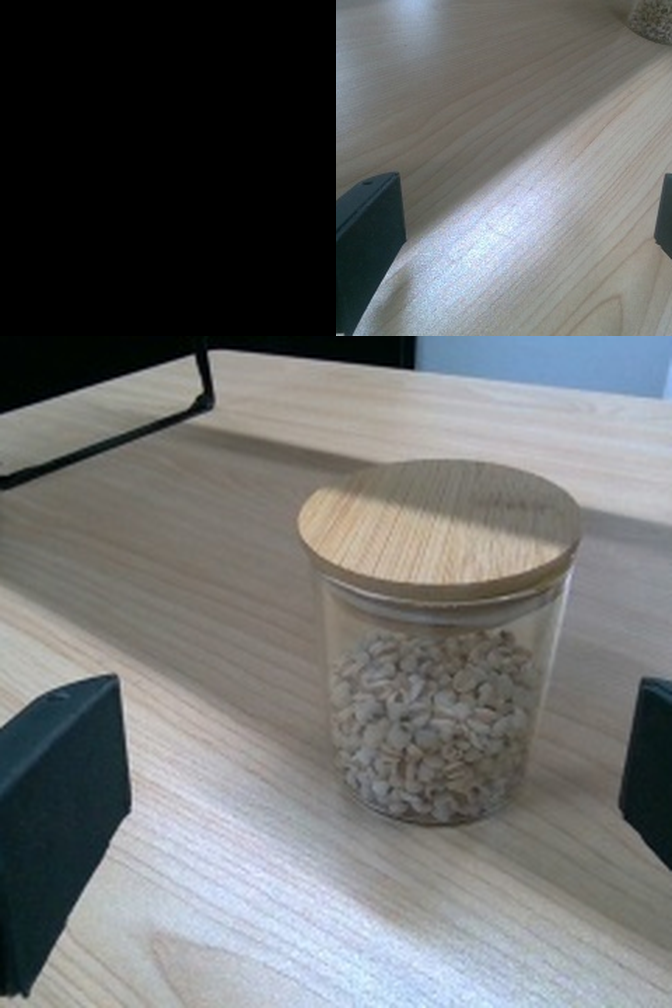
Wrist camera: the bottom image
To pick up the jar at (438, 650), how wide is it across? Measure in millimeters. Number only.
56
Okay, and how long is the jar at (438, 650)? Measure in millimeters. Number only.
101
